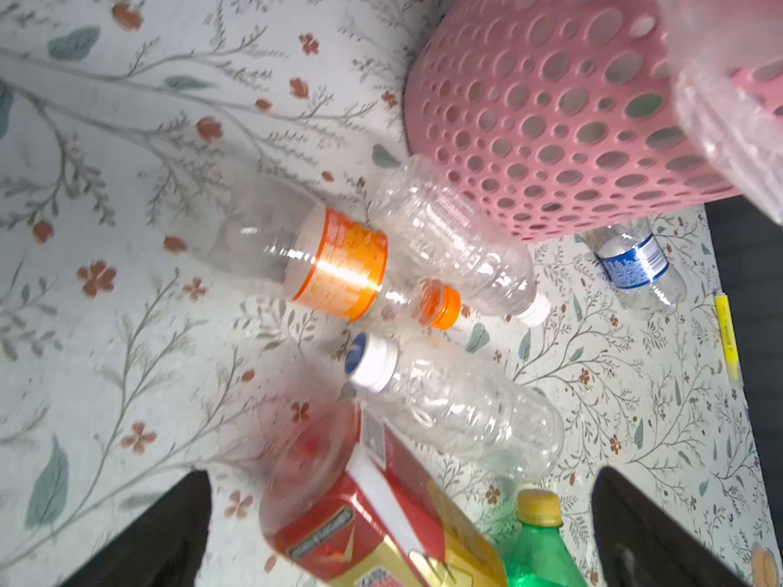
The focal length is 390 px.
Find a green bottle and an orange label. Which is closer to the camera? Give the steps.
Green bottle: at (546, 582), depth: about 26.0 cm
Orange label: at (339, 290), depth: about 21.3 cm
Compare the depths: 21.3 < 26.0
Closer to the camera: orange label
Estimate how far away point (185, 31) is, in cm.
24.9
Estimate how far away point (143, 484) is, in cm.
19.3
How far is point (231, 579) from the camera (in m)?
0.205
